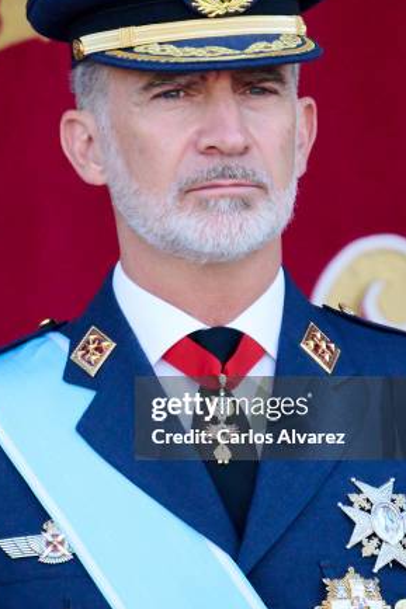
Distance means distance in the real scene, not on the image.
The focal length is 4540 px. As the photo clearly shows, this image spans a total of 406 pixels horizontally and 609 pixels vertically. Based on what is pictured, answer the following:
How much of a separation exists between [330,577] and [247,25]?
773mm

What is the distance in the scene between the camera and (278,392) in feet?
20.8

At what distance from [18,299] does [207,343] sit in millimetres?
1751

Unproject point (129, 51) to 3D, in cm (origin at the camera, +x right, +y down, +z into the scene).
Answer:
(-10, -35, 622)

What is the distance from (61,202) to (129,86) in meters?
1.81

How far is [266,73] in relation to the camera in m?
6.24

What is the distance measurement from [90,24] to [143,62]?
28cm

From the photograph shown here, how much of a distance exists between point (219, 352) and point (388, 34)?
70.1 inches

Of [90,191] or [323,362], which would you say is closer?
[323,362]

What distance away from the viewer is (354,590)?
6050 mm

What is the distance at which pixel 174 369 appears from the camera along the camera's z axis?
20.9 ft

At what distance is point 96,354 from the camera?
6465 mm

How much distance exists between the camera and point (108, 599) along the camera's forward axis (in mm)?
6053

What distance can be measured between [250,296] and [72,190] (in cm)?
175

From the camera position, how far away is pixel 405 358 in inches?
259

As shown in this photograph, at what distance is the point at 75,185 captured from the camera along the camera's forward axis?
808 centimetres

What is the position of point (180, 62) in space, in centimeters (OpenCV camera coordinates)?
(-3, -33, 609)

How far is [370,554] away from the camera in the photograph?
6.12 meters

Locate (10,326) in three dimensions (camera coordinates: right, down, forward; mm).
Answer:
(-341, 39, 8047)

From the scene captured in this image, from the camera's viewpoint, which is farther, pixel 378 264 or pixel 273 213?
pixel 378 264

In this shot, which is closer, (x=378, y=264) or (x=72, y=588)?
(x=72, y=588)
